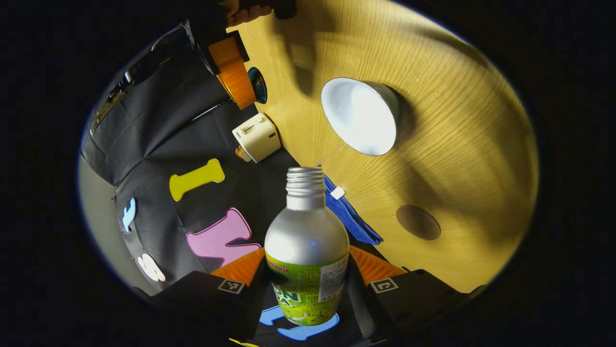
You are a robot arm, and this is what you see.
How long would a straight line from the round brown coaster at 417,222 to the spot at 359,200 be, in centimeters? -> 18.0cm
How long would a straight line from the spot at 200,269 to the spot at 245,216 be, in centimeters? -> 32.3cm
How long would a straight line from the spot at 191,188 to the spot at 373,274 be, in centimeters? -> 70.8cm
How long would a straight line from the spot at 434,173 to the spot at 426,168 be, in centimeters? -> 1.3cm
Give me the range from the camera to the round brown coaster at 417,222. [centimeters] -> 22.0cm
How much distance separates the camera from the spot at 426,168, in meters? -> 0.146m
